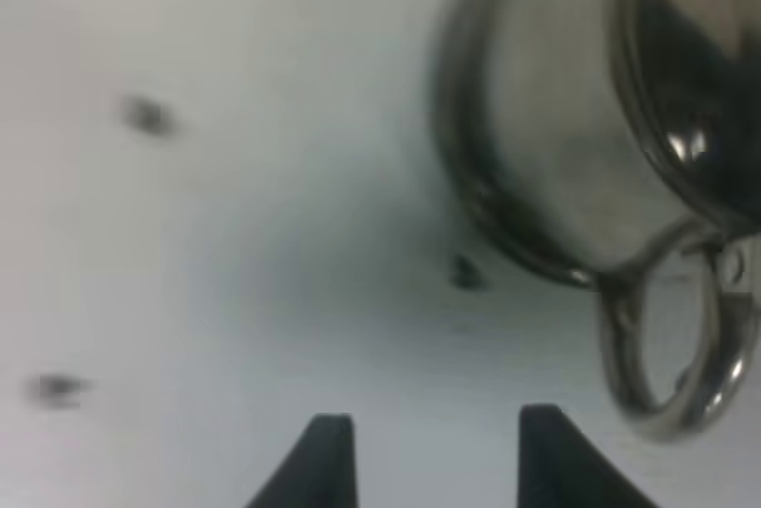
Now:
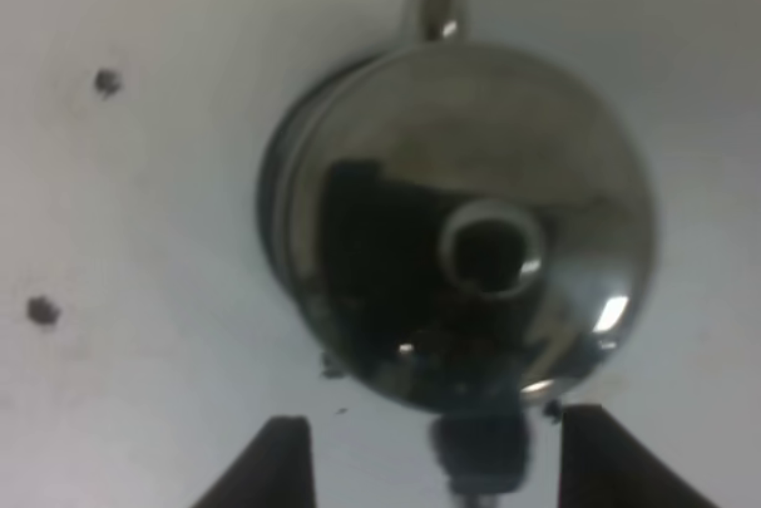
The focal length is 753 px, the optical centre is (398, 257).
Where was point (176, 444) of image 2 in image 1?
[245, 327]
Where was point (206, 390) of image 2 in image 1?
[296, 272]
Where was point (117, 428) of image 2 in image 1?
[181, 289]
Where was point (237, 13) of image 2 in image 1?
out of view
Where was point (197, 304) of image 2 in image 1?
[313, 168]
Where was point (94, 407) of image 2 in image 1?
[161, 256]
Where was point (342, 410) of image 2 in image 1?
[442, 338]
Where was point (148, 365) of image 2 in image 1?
[238, 224]
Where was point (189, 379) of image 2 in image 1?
[281, 254]
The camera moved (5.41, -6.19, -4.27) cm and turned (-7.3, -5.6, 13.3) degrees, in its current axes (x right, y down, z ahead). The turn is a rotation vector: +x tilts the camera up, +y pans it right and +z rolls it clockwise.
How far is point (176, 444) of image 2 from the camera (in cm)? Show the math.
Same point in image 1: (245, 327)
Lens distortion: small
Corrected for the turn = (245, 327) rotated by (7.3, 5.6, -13.3) degrees = (329, 256)
Parallax in y = 256 - 444 = -188 px
Pixels from centre = 256 - 257 = -1 px
Depth = (focal length * move down - pixels from centre * move ahead) / parallax = (753 * (-6.19) - (-1) * (-4.27)) / (-188) = (-4661.07 - 4.27) / (-188) = -4665.34 / (-188) = 24.8 cm
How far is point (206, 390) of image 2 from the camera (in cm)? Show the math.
Same point in image 1: (296, 272)
Lens distortion: small
Corrected for the turn = (296, 272) rotated by (7.3, 5.6, -13.3) degrees = (364, 191)
Parallax in y = 191 - 390 = -199 px
Pixels from centre = 191 - 257 = -66 px
Depth = (focal length * move down - pixels from centre * move ahead) / parallax = (753 * (-6.19) - (-66) * (-4.27)) / (-199) = (-4661.07 - 281.82) / (-199) = -4942.89 / (-199) = 24.8 cm
